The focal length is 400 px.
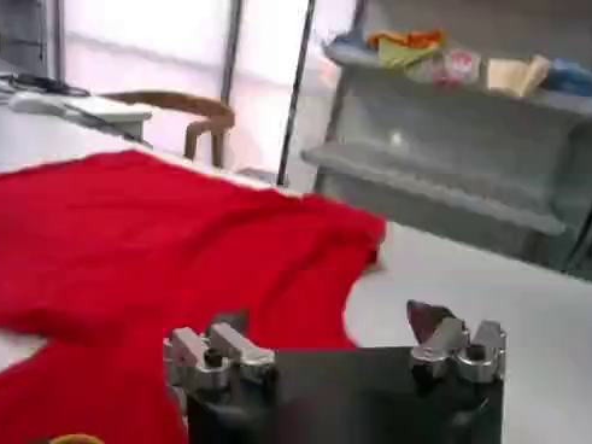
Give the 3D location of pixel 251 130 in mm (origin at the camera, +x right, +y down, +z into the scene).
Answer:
(-245, -505, 2258)

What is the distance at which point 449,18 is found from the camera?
116.8 centimetres

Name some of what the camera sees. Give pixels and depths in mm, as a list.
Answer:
- shirt (138, 243): 375 mm

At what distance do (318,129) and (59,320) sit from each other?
126.3cm

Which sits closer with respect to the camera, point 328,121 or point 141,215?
point 141,215

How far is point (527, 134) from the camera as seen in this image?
127.2 cm

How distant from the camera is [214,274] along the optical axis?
0.353 m

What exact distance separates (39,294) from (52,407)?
10.4cm

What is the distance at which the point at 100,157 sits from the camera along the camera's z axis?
56.7cm

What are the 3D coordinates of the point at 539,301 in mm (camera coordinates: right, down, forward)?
(252, 81, 393)

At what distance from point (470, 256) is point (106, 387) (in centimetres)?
40.3

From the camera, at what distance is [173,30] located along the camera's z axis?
228.2 centimetres

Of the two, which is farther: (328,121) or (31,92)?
(328,121)

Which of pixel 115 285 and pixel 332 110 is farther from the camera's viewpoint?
pixel 332 110

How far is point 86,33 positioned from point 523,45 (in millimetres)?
2489

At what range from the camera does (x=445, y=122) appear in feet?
4.410

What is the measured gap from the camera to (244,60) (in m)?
2.148

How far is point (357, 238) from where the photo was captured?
44.8cm
